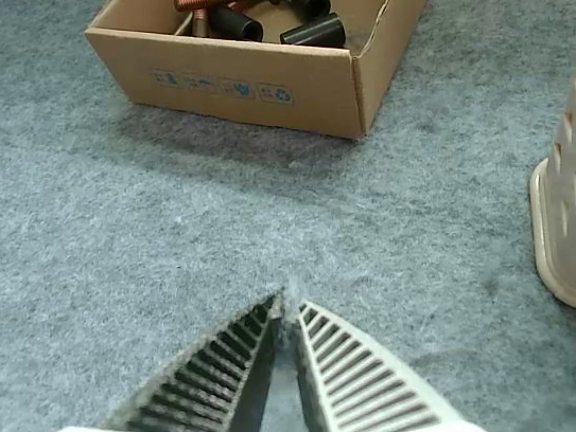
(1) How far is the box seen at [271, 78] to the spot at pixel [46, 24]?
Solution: 9.6 in
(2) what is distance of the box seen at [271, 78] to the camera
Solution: 8.9 in
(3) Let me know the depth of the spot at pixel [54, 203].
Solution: 10.3 in
